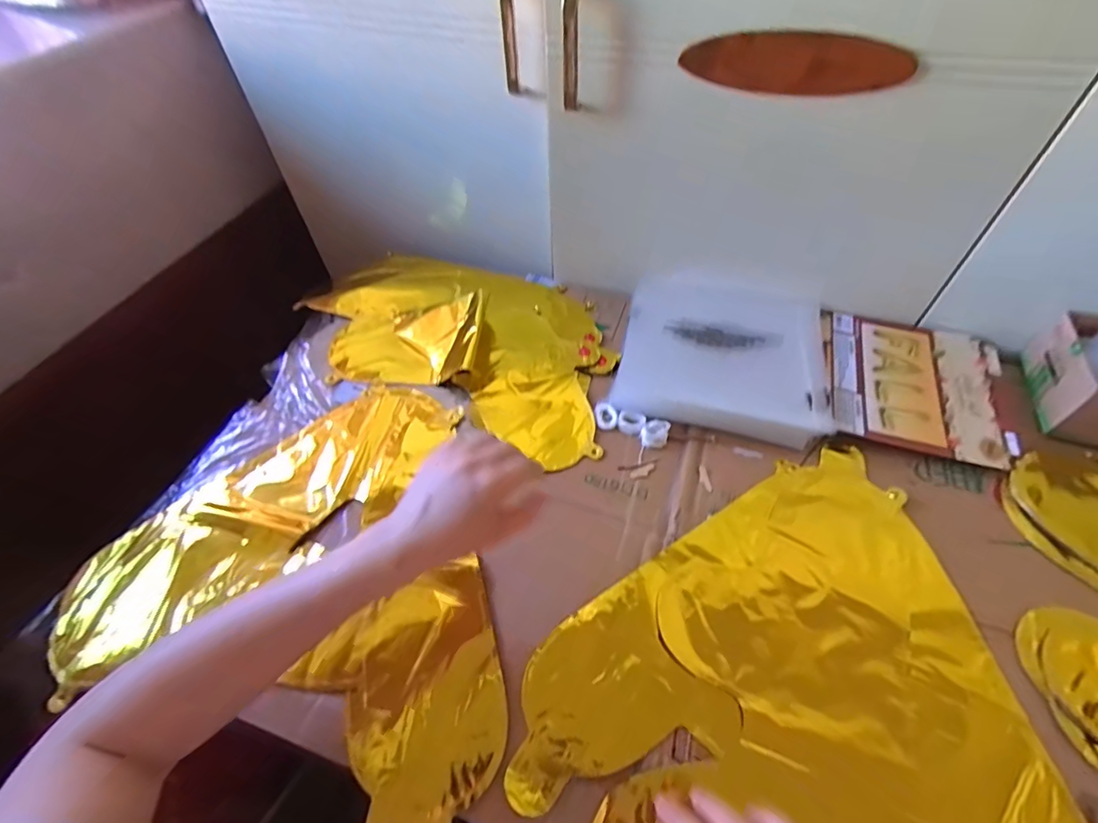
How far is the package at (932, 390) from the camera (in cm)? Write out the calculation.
Endpoints: (821, 312), (1008, 468)
Actual size ≈ 26.6 cm
Apparent size = √((1008 - 821)² + (468 - 312)²) = 244 px
Focal length ≈ 500 px
Distance = focal length · actual size / apparent size = 500 · 26.6 / 244 = 54.5 cm
